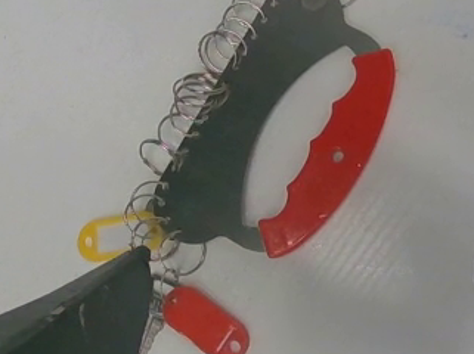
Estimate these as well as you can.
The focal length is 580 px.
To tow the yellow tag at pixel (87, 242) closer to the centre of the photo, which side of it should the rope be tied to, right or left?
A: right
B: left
A
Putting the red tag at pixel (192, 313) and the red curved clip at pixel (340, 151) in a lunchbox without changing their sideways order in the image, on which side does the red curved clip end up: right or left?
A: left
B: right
B
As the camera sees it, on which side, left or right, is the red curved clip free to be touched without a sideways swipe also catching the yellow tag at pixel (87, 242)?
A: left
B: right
B
